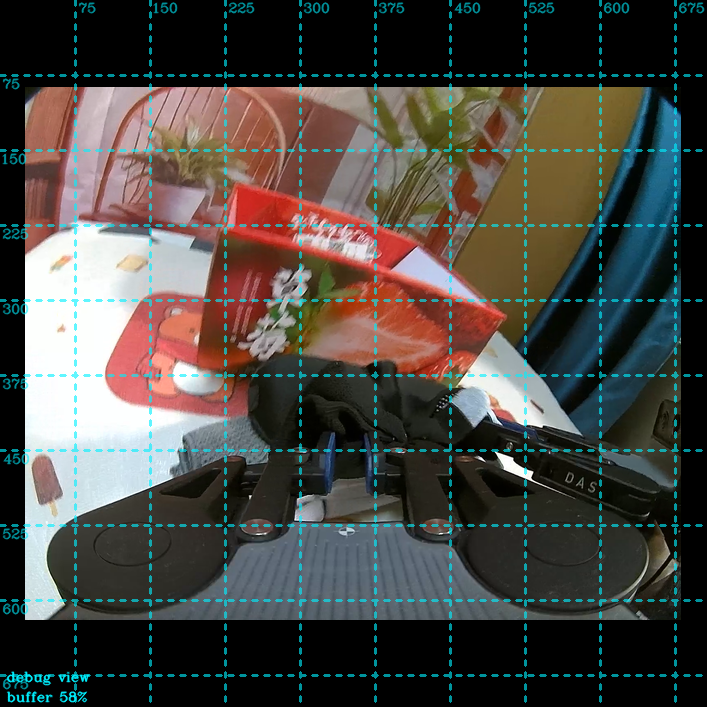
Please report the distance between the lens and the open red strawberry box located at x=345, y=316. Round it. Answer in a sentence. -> I'd say 26 cm.
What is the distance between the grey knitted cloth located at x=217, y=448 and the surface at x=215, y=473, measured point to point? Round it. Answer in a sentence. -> It's about 8 cm.
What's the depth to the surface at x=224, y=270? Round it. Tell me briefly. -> Estimated at 20 cm.
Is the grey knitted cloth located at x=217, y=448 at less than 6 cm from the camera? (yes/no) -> No
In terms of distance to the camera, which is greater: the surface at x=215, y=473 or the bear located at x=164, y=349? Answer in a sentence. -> That would be the bear located at x=164, y=349.
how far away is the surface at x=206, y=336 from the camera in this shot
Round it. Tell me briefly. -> About 23 cm.
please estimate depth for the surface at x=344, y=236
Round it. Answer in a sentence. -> It's roughly 43 cm from the lens.
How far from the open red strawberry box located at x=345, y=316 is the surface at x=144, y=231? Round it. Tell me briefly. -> About 46 cm apart.
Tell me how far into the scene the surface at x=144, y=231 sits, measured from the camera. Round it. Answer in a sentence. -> The depth is 43 cm.
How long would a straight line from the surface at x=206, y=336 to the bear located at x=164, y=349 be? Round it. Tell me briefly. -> About 6 cm.
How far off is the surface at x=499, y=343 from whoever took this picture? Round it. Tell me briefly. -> Roughly 66 cm from the viewpoint.
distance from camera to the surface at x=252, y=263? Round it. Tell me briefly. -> About 20 cm from the camera.
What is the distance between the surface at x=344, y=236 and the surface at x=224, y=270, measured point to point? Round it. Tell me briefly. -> Approximately 28 cm.
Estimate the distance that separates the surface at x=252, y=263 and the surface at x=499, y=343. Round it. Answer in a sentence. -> My estimate is 63 cm.
